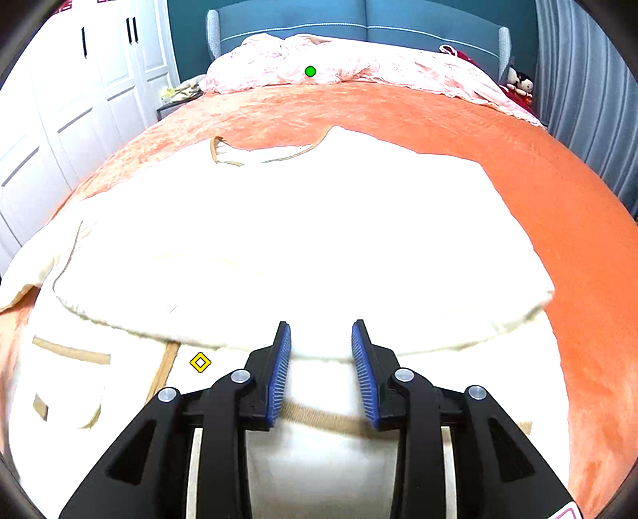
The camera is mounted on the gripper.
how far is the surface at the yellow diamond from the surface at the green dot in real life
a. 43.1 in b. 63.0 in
a
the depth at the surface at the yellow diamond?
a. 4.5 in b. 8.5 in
a
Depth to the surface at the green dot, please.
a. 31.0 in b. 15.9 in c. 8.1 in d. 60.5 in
a
